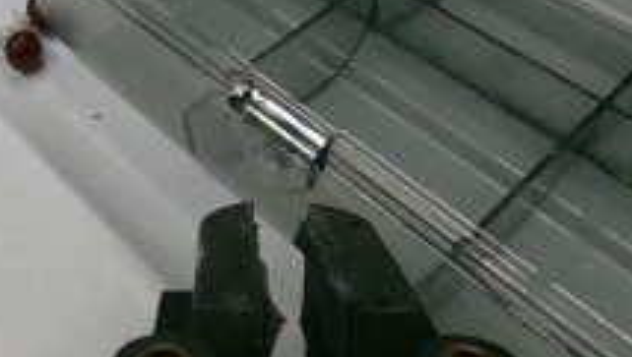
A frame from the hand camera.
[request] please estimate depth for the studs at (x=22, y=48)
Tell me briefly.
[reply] In camera coordinates, the studs at (x=22, y=48) has a depth of 6.6 inches.
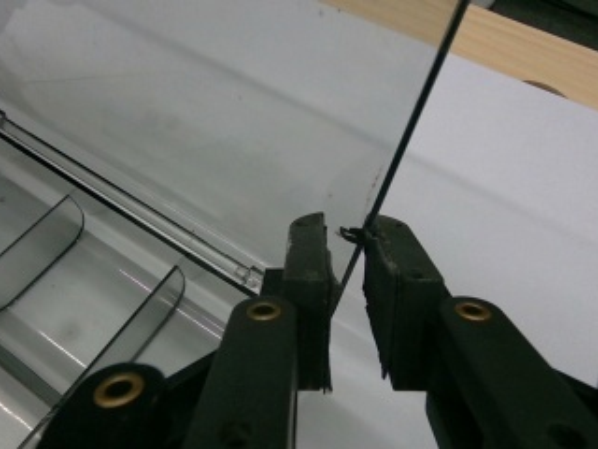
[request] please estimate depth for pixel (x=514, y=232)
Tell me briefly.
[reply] In camera coordinates, pixel (x=514, y=232) has a depth of 7.7 inches.
